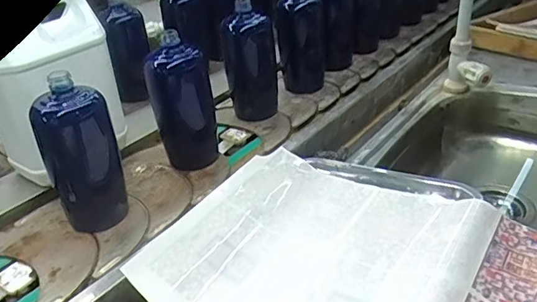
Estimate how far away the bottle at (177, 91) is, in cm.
70.0
